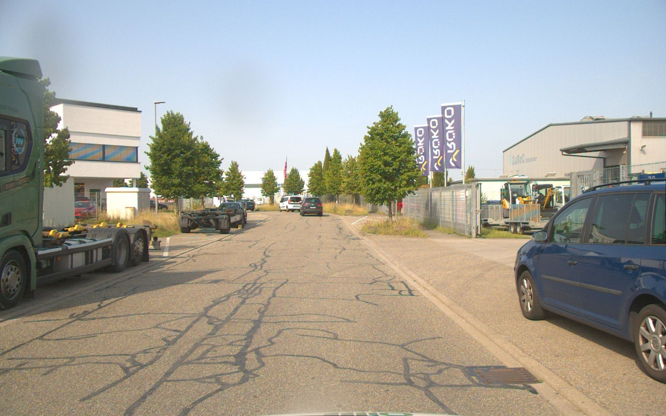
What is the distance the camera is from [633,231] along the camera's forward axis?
523 centimetres

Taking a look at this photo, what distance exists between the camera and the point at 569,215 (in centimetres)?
659

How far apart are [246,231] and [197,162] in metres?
4.74

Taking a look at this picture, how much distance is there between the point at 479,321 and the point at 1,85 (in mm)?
7663

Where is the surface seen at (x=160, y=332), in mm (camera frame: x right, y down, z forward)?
(-2197, 1513, 6928)

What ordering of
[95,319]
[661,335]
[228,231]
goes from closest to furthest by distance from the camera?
[661,335], [95,319], [228,231]

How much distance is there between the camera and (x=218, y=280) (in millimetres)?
11374

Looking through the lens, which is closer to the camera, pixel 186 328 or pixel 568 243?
pixel 568 243

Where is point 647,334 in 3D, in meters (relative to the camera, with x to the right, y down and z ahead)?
(2.71, 1.08, 4.91)

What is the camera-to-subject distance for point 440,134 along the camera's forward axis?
3146cm

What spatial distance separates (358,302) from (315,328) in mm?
1980

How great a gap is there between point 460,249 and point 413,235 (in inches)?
250

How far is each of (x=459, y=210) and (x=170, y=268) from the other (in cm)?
1555

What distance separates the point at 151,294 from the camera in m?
9.99

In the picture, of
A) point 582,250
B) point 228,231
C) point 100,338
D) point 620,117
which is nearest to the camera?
point 582,250

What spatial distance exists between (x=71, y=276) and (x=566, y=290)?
876cm

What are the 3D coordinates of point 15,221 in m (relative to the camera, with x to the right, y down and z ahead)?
(-5.01, 0.25, 8.69)

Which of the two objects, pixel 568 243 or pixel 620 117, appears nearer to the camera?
pixel 568 243

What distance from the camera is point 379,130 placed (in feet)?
88.6

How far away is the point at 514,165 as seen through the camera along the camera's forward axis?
77.0 m

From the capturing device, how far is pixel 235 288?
10.4 m

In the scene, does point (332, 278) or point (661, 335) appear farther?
point (332, 278)

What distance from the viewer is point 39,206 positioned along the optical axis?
9.40 metres
